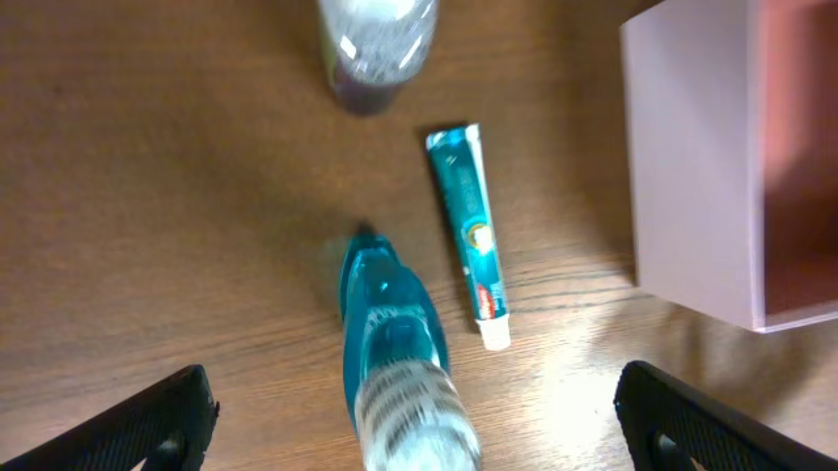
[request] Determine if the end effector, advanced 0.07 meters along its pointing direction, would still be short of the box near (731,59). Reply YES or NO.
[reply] YES
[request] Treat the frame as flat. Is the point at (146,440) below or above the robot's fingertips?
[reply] below
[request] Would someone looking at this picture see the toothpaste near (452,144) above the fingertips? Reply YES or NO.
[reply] YES
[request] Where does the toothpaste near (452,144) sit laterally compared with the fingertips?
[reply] right: 0.021 meters
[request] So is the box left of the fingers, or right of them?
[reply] right
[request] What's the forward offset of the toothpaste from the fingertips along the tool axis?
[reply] 0.195 meters
